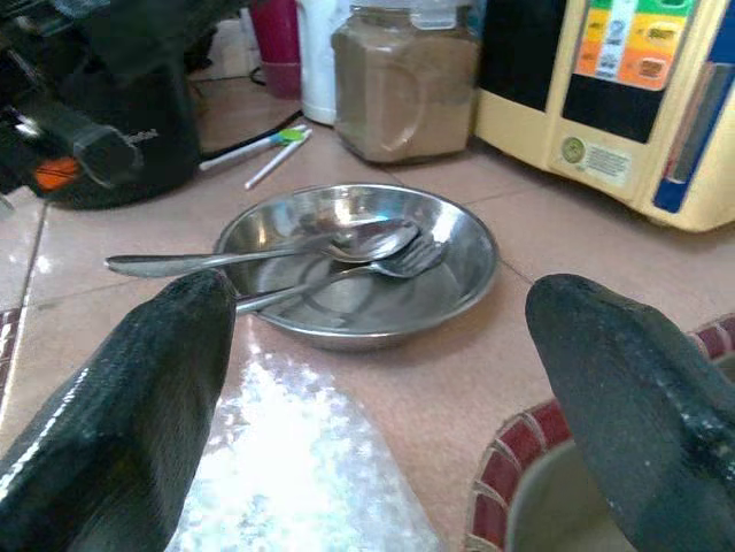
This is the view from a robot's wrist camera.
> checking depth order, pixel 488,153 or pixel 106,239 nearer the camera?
pixel 106,239
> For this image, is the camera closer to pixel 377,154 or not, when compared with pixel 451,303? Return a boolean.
false
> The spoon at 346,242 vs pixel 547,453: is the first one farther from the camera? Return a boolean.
true
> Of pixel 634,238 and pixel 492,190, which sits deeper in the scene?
pixel 492,190
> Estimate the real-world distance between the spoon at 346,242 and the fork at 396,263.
37 millimeters
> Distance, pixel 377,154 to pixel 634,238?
223 millimeters
